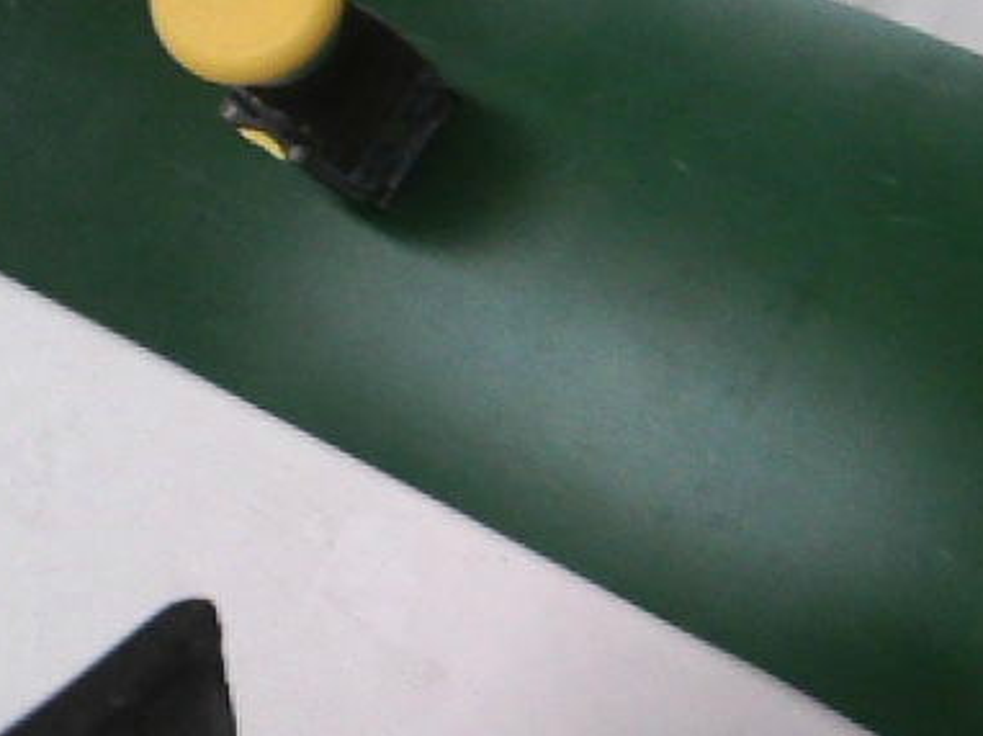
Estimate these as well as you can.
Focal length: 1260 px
forward gap from the fingertips along the gripper's axis to the green conveyor belt at x=786, y=312 (mm) = 174
the green conveyor belt at x=786, y=312 lateral offset from jaws (mm) = right 33
